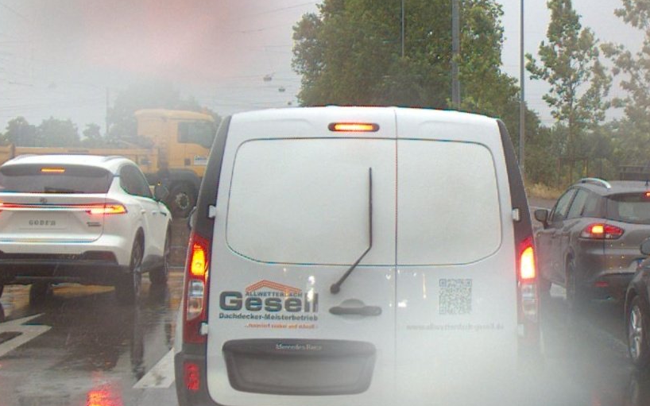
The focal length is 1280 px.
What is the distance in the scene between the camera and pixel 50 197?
14269 millimetres

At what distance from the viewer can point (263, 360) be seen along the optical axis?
5825 mm

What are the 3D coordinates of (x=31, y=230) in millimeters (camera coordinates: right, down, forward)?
(-3223, 278, 14342)

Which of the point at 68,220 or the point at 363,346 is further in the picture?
the point at 68,220

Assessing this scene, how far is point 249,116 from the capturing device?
5.88 m

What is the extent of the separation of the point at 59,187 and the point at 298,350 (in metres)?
9.01

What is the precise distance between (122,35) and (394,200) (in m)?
9.07

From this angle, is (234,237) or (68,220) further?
(68,220)

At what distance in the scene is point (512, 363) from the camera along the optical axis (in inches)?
229

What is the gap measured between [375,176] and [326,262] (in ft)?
1.41

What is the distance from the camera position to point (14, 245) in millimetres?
14281

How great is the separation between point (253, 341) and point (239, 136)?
0.89m

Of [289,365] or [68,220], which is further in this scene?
[68,220]

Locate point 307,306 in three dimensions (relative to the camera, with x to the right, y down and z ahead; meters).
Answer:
(-0.08, 0.44, 5.78)

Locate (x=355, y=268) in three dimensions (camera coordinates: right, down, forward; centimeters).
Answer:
(14, 28, 578)

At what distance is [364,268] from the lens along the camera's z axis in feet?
19.0

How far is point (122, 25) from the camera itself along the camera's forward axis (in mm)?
14338

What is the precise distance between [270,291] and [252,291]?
9 cm

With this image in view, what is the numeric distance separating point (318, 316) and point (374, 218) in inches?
19.2

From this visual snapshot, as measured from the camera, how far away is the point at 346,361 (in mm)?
5746

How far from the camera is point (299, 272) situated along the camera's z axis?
18.9 ft
